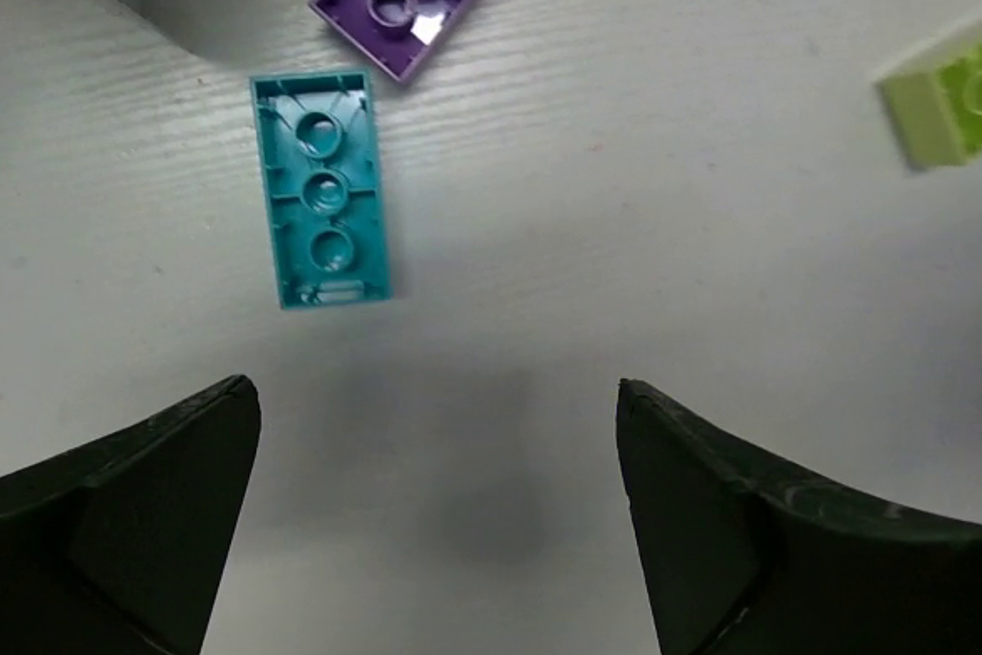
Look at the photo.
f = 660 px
Horizontal direction the teal lego @ (324,188) must be moved in the image to align with the gripper: right.
If the robot picked up the teal lego @ (324,188), it would carry it to the lime lego @ (957,96) by moving it to the right in the frame.
